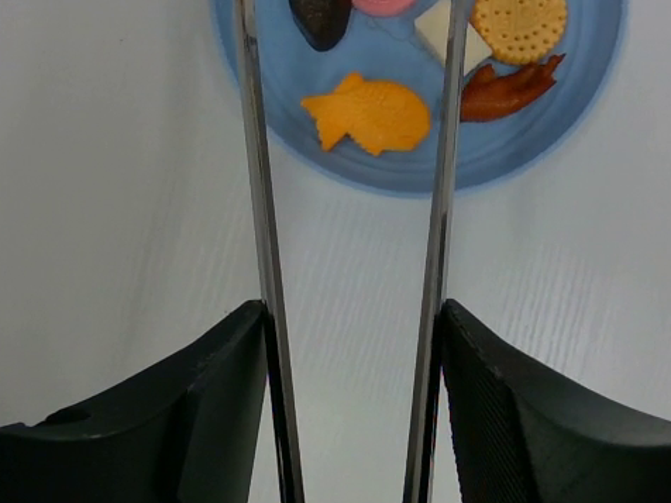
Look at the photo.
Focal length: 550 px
so is the plate at (581, 88) left of the tool tip or what
Return JSON. -> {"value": false}
so is the dark nugget at (317, 9) left of the tool tip or what
Return JSON. -> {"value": true}
so is the dotted round cracker at (519, 11) left of the tool tip or what
Return JSON. -> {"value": false}
so is the brown strip at (508, 88) left of the tool tip or what
Return JSON. -> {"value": false}
If the gripper moves 30 centimeters in the direction it points, is it still short of the dark nugget at (317, 9), or not? Return JSON. -> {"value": false}
What's the along-axis gap between the gripper tips and the plate at (581, 88) in centimeters? Return JSON. -> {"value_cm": 15.4}
how far do I still have to push forward to be even with the brown strip at (508, 88)
In centimeters, please. Return JSON. -> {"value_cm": 15.1}
